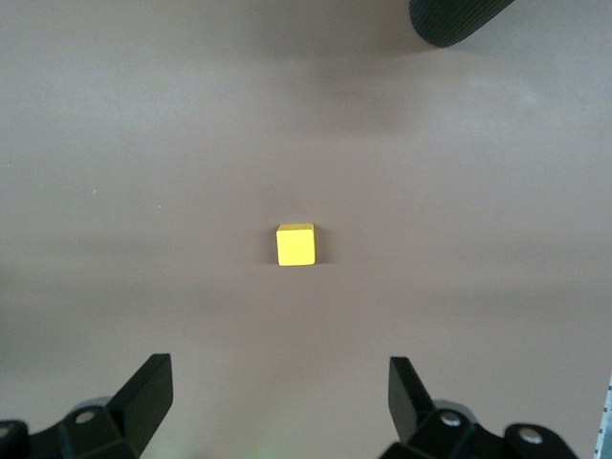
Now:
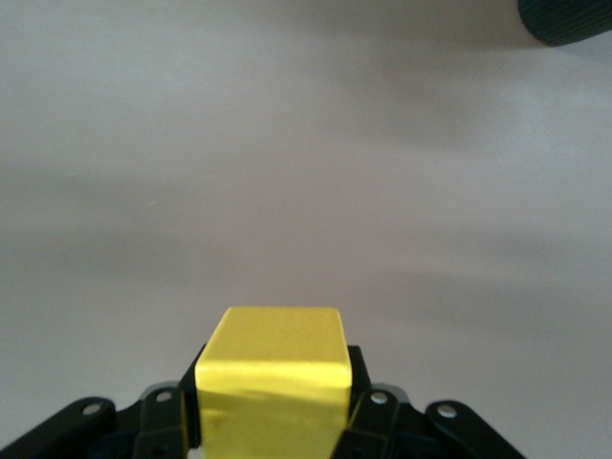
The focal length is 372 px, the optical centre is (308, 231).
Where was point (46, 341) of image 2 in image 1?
[86, 336]
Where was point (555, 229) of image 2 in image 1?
[476, 183]
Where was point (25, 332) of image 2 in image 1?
[68, 331]
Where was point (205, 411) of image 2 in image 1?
moved
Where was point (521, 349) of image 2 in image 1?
[471, 286]
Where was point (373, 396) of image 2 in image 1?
on the gripper
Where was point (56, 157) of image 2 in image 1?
[83, 183]
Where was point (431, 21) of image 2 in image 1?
[351, 41]
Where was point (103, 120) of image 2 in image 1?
[116, 149]
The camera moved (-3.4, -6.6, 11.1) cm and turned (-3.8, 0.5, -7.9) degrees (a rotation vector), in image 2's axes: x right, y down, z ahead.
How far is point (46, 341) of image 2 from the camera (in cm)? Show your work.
Same point in image 1: (86, 336)
Lens distortion: small
Corrected for the turn = (86, 336) rotated by (3.8, -0.5, 7.9) degrees = (74, 279)
Parallax in y = 279 - 341 = -62 px
Pixels from centre = 279 - 231 = 48 px
Depth = (focal length · move down - pixels from centre · move ahead) / parallax = (372 · (-6.6) - 48 · 11.1) / (-62) = (-2455.2 - 532.8) / (-62) = -2988 / (-62) = 48.2 cm
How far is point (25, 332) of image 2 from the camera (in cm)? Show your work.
Same point in image 1: (68, 331)
Lens distortion: small
Corrected for the turn = (68, 331) rotated by (3.8, -0.5, 7.9) degrees = (57, 272)
Parallax in y = 272 - 332 = -60 px
Pixels from centre = 272 - 231 = 41 px
Depth = (focal length · move down - pixels from centre · move ahead) / parallax = (372 · (-6.6) - 41 · 11.1) / (-60) = (-2455.2 - 455.1) / (-60) = -2910.3 / (-60) = 48.5 cm
